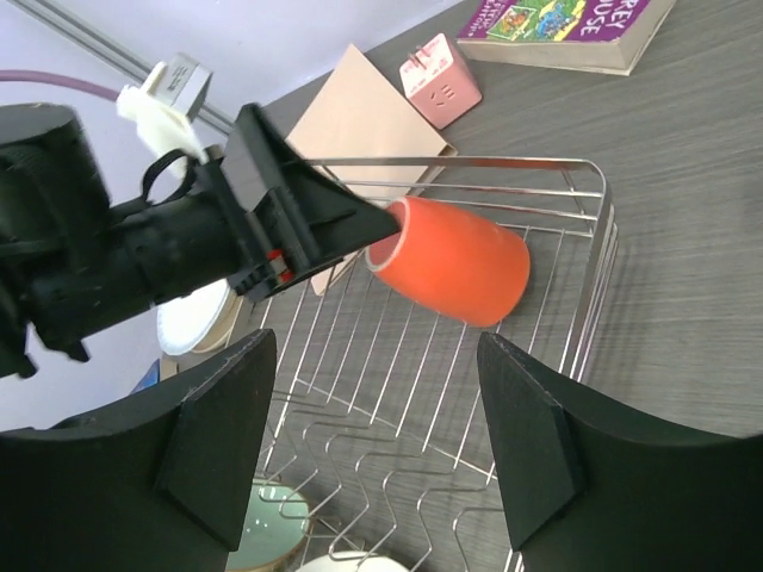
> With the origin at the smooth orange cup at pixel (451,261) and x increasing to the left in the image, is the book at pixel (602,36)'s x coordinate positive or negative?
Negative
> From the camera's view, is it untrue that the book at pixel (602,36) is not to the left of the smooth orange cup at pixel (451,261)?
No
